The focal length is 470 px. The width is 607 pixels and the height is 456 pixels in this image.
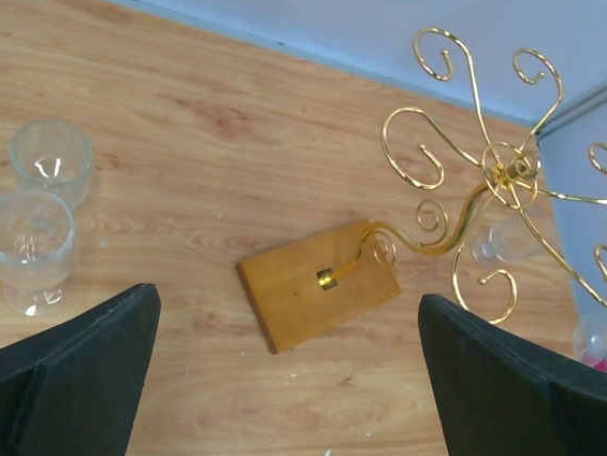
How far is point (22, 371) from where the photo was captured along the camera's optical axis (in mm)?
76

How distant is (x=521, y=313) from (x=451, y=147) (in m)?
0.31

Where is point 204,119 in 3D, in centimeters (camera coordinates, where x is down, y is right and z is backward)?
(-14.7, -13.5, -63.1)

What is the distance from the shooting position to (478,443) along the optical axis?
0.334 ft

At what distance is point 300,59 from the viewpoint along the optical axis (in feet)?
2.46

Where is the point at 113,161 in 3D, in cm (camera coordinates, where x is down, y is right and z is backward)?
(-8.0, -23.0, -55.2)

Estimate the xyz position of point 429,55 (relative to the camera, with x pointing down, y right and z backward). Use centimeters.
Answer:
(-29.8, 21.7, -81.6)

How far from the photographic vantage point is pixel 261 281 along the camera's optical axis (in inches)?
22.26

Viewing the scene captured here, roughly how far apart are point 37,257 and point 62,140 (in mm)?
154

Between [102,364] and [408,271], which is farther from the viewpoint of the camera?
[408,271]

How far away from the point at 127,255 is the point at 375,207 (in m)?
0.37

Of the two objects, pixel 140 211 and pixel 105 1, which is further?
pixel 105 1

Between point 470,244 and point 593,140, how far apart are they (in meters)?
0.39

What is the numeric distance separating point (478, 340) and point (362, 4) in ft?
2.30

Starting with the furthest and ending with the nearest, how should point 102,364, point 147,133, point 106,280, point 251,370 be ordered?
point 147,133
point 251,370
point 106,280
point 102,364

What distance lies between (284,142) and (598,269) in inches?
26.08

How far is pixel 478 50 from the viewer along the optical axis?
0.81 metres

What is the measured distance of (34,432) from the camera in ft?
0.25

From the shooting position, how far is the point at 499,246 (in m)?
0.75

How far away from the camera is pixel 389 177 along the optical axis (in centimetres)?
75.1

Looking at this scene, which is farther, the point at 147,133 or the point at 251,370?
the point at 147,133

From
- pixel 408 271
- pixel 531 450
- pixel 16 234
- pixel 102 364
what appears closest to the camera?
pixel 531 450

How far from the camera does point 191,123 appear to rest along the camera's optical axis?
2.034ft
